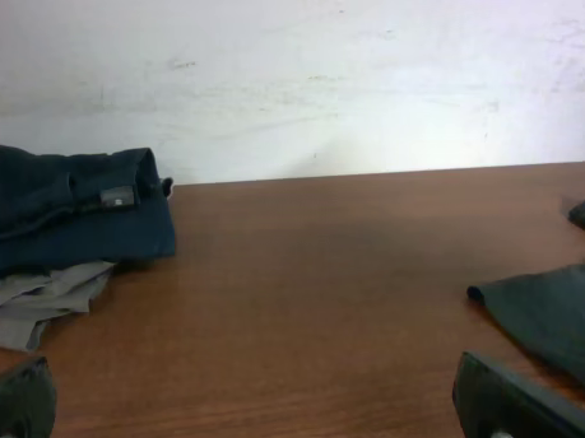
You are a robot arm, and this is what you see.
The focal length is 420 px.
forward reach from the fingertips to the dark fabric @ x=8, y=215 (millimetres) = 262
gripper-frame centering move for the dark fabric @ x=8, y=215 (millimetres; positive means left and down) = (221, 77)
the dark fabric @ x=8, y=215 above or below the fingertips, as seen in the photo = above
